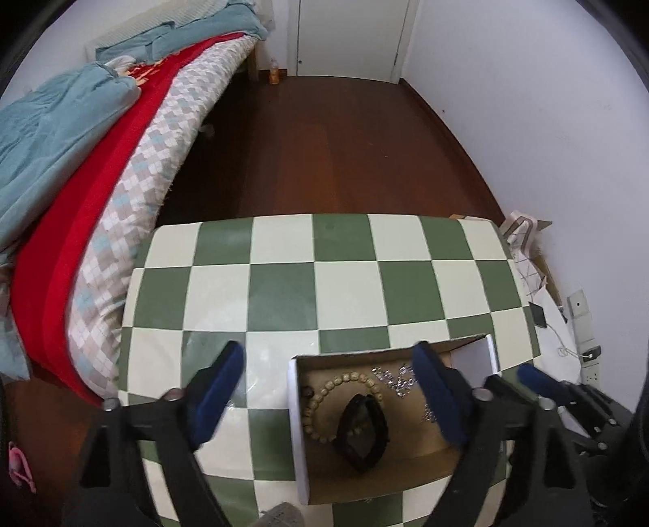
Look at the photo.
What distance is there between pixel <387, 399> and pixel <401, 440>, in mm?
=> Roughly 50 millimeters.
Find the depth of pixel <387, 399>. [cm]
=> Depth: 22.7 centimeters.
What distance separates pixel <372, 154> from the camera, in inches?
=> 42.9 inches.
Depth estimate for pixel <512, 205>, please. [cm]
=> Its depth is about 83.8 centimeters.
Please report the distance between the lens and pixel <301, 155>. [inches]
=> The depth is 40.8 inches.
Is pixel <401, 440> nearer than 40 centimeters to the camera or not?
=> Yes
